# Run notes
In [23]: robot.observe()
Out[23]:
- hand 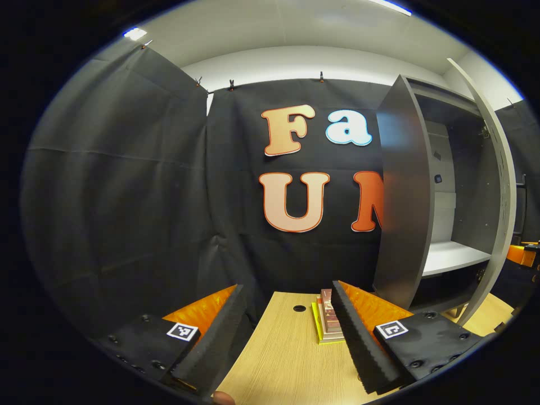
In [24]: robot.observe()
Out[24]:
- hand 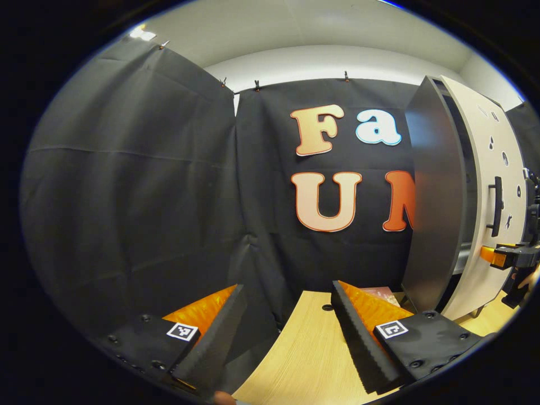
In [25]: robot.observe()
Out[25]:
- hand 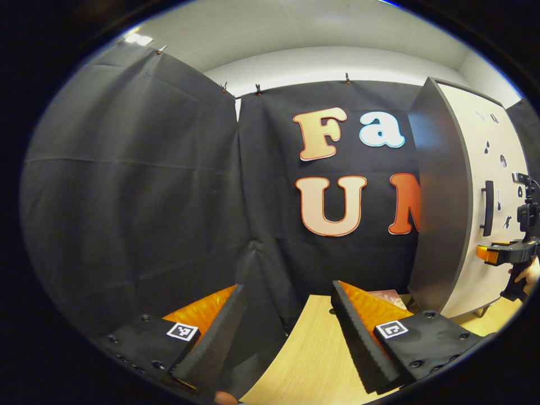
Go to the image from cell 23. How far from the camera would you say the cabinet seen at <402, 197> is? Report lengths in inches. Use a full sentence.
The cabinet seen at <402, 197> appears at a camera distance of 17.2 inches.
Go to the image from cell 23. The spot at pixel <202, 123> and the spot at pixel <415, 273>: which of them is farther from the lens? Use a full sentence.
Comparing how far the spot at pixel <202, 123> and the spot at pixel <415, 273> are from the camera, the farther is the spot at pixel <202, 123>.
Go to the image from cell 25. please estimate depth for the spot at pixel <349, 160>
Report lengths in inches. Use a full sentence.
Looking through the camera, the spot at pixel <349, 160> is about 29.8 inches away.
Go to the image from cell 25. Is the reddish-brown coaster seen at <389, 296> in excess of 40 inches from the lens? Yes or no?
no
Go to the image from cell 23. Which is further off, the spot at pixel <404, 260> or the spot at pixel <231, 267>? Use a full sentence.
Between the spot at pixel <404, 260> and the spot at pixel <231, 267>, the object deeper in the scene is the spot at pixel <231, 267>.
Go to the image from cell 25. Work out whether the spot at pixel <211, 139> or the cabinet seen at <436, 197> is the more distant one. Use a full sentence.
Between the cabinet seen at <436, 197> and the spot at pixel <211, 139>, the one that lies farther from the camera is the spot at pixel <211, 139>.
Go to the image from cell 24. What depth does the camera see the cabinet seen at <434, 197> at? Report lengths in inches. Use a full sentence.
The distance from the camera to the cabinet seen at <434, 197> comes out to 14.7 inches.
